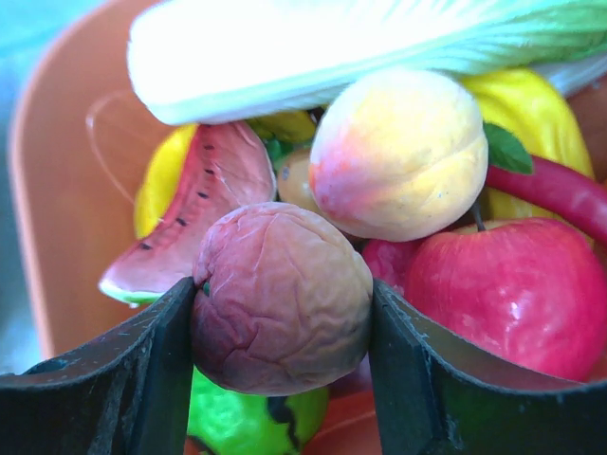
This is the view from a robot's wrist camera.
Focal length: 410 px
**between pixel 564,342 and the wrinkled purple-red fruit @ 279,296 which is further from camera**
pixel 564,342

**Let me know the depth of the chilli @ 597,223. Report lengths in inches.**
6.8

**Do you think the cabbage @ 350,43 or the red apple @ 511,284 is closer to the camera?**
red apple

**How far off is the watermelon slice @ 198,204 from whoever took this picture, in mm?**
240

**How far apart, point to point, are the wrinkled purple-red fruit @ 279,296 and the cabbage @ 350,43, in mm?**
135

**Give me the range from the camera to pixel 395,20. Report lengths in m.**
0.186

